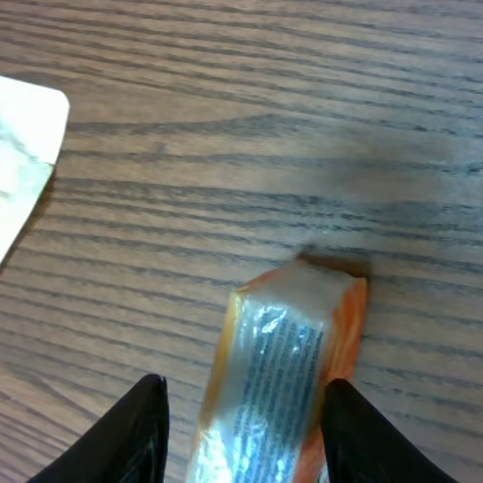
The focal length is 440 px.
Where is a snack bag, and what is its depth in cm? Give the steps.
Position in the image: (290, 334)
Edge pixels: (214, 363), (322, 391)
Size in pixels = sqrt((322 - 214)^2 + (391 - 363)^2) = 112 px
Actual size: about 2.4 cm
Distance = focal length * actual size / size in pixels = 440 * 2.4 / 112 = 9.4 cm
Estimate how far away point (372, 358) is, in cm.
13.9
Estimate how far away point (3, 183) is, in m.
0.158
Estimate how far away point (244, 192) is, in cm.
14.7
